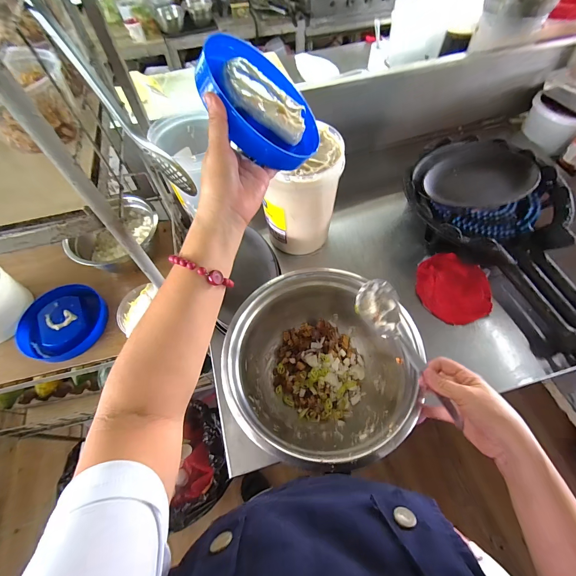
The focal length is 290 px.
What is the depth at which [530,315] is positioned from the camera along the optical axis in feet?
1.874

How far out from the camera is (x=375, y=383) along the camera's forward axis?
1.629 feet

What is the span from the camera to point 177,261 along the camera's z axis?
276mm

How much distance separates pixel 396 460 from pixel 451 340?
0.873m

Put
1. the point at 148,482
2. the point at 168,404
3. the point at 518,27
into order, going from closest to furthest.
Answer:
the point at 148,482
the point at 168,404
the point at 518,27

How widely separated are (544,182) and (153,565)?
2.848 feet

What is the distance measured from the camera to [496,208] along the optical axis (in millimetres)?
616

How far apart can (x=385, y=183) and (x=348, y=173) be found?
13.5 centimetres

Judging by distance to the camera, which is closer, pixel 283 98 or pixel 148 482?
pixel 148 482

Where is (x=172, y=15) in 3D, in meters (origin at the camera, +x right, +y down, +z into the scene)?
(-0.697, -1.644, 1.746)

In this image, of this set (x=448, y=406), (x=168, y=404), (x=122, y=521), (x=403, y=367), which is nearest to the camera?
(x=122, y=521)

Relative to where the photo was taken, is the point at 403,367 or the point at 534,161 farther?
the point at 534,161

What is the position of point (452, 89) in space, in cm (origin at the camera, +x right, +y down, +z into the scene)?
(51.8, -62.5, 91.1)

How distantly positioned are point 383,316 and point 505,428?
0.176 m

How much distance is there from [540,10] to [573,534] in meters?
1.099

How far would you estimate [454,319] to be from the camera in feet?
1.897

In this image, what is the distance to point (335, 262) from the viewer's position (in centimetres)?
66.9

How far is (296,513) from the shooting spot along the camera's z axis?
22.8cm

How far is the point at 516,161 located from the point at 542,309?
332 millimetres

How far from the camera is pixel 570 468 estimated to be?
1.108 metres

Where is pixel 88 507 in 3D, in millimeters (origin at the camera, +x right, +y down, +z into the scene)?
(-121, 133, 175)

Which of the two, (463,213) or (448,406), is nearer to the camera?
(448,406)

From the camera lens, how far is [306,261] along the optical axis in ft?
2.239
